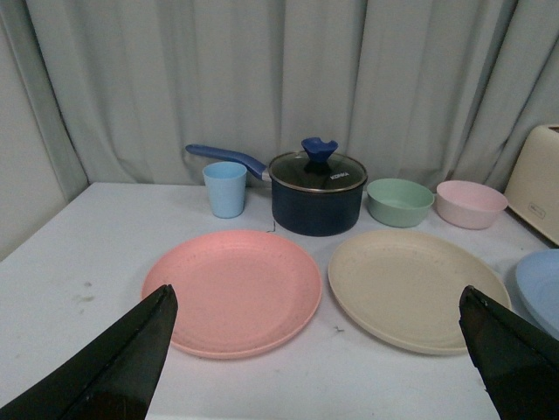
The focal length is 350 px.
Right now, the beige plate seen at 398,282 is 41.6 centimetres from the gripper tips.
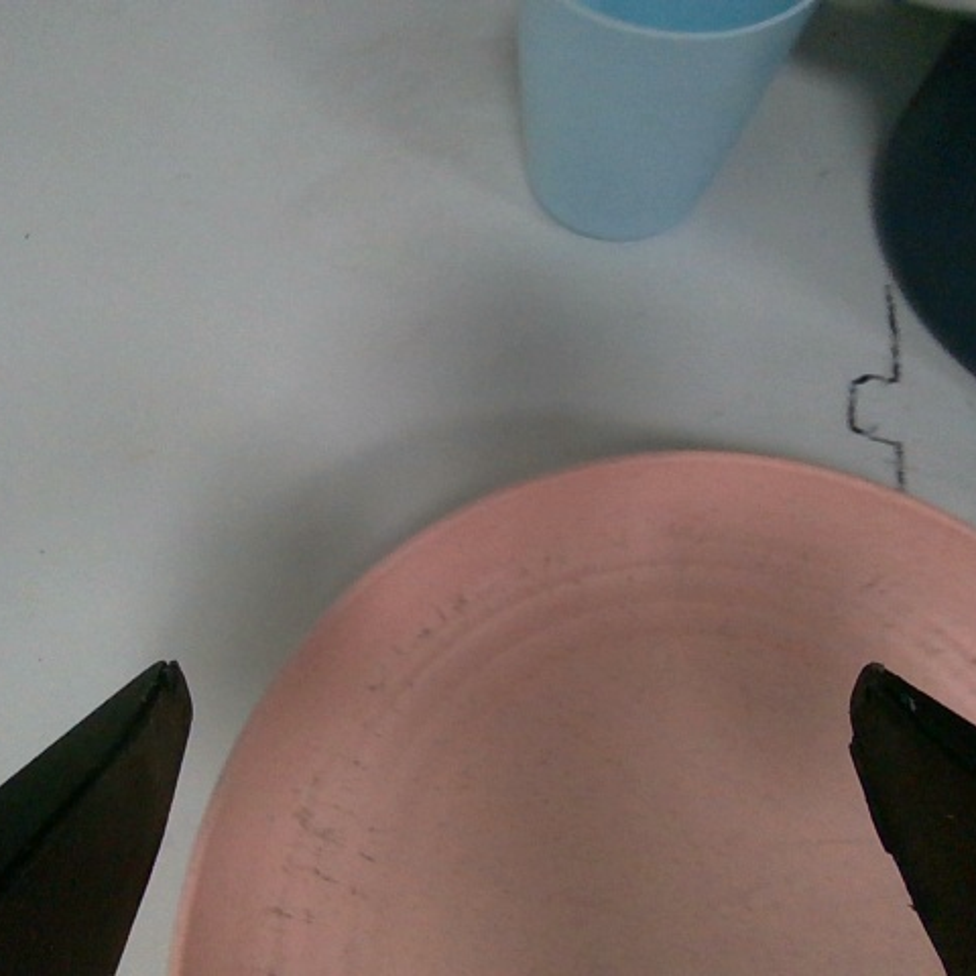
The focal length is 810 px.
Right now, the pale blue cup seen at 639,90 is 15.2 centimetres from the gripper tips.
